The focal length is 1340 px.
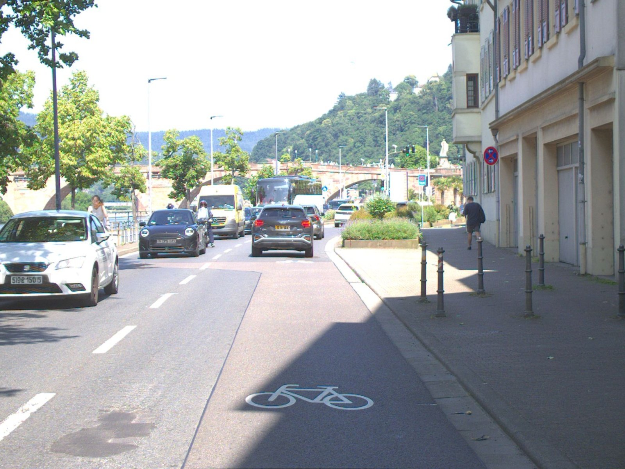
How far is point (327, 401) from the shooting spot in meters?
10.3

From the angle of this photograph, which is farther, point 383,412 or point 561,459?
point 383,412

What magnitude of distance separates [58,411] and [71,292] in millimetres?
10222

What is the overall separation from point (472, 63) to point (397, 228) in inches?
388

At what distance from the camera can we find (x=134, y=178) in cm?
7601

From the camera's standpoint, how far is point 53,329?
52.4 ft

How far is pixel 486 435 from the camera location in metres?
8.99

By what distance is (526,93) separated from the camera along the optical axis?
3712 cm

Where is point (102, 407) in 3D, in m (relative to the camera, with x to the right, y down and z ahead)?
(-1.57, 1.28, 9.97)

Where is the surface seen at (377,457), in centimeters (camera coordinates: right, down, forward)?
(39, 133, 805)

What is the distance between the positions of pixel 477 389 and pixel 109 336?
5214 millimetres

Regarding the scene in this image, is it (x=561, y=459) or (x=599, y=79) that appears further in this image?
(x=599, y=79)

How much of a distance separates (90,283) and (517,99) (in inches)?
869

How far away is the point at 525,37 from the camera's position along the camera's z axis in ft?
119

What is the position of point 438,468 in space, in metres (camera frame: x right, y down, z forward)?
(0.74, 1.35, 7.83)

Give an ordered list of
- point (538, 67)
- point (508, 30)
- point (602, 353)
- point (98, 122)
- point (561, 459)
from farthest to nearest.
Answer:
point (98, 122), point (508, 30), point (538, 67), point (602, 353), point (561, 459)

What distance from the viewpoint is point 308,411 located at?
32.5 feet

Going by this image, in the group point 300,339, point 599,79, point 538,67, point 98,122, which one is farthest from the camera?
point 98,122

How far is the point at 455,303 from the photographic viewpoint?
1880cm

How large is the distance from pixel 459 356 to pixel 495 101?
120 feet

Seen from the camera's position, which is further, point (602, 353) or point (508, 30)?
point (508, 30)

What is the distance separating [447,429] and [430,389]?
1936 mm

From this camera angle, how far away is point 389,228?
44.3 meters
